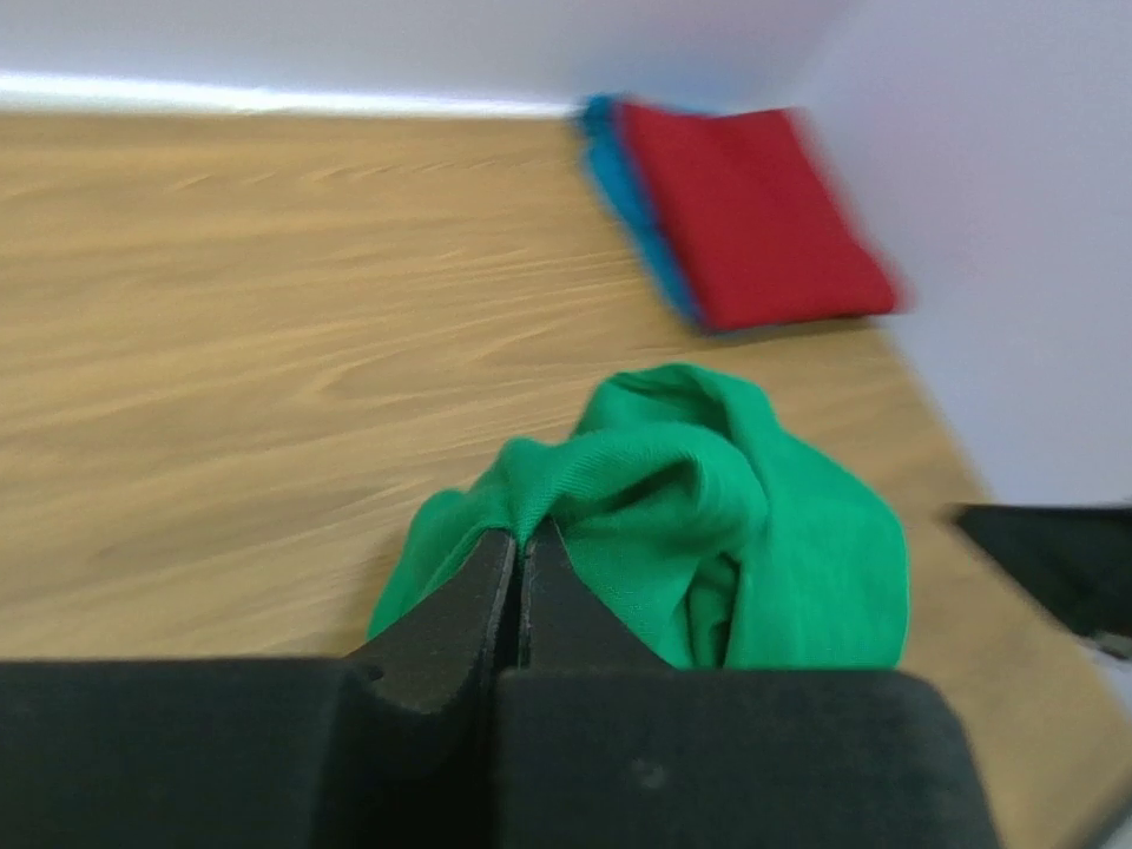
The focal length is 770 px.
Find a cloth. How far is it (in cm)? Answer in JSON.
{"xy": [607, 160], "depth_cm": 67.0}
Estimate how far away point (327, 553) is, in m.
0.435
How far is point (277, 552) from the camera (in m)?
0.424
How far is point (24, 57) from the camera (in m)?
0.483
